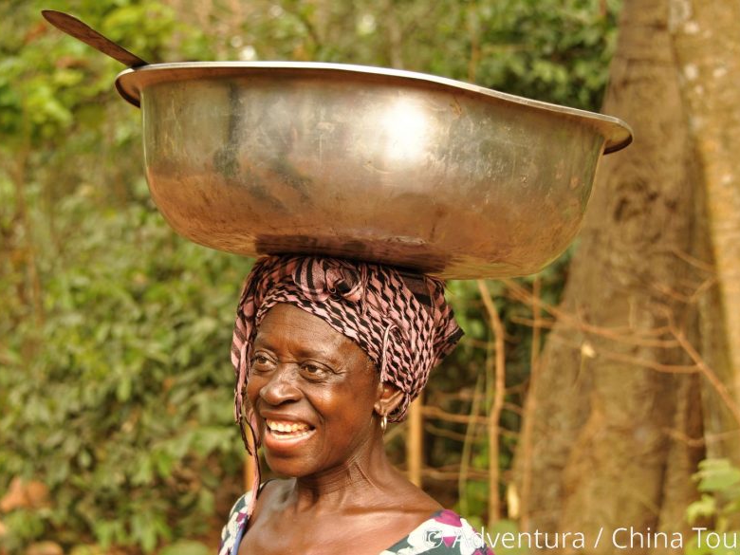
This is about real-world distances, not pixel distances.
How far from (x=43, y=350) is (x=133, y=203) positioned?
119 cm

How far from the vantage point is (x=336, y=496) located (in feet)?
6.05

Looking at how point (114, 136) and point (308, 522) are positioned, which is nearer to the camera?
point (308, 522)

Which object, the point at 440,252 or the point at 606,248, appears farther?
the point at 606,248

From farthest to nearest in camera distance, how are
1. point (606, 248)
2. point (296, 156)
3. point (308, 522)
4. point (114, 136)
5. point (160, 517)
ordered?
point (114, 136) → point (160, 517) → point (606, 248) → point (308, 522) → point (296, 156)

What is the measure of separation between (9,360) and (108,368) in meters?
1.00

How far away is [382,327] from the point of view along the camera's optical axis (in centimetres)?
178

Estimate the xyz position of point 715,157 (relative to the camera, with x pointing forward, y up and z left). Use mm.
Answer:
(3107, 379, -1088)

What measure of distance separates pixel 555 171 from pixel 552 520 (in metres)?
2.76

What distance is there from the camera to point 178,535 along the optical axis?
192 inches

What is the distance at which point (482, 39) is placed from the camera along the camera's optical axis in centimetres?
574

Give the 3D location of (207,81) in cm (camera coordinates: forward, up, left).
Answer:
(153, 31, 25)

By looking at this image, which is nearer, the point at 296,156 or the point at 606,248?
the point at 296,156

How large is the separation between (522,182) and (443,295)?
0.44 meters

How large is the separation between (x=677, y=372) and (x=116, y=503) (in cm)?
277

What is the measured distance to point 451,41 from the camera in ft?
19.6

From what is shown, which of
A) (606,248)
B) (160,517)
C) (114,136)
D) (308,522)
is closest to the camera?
(308,522)

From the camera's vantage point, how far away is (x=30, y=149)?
16.9ft

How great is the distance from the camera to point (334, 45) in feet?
18.9

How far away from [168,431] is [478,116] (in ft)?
11.5

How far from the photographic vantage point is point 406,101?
1459 mm

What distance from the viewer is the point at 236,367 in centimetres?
193

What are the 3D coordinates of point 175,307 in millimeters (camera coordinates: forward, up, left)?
(4758, -147, 939)
